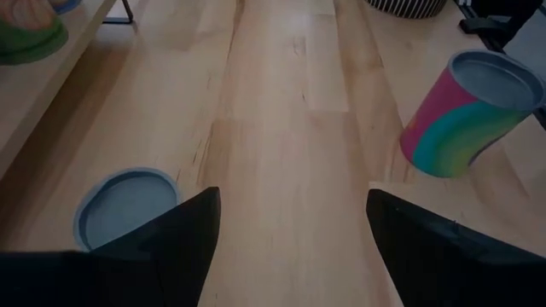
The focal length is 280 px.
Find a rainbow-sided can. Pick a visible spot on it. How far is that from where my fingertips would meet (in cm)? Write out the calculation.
Where the fingertips would meet: pixel (300, 204), depth ≈ 11.0 cm
Rainbow-sided can: pixel (465, 115), depth ≈ 18.7 cm
Forward = object depth - fingertip depth = 18.7 - 11.0 = 7.7 cm
Right of the fingertips ≈ 12.0 cm
Down from the fingertips ≈ -4.7 cm
Distance = √(forward² + right² + down²) = √(7.7² + 12.0² + (-4.7)²) = 15.0 cm
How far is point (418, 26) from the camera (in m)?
0.381
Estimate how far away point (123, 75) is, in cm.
29.1
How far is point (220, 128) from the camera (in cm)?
25.6
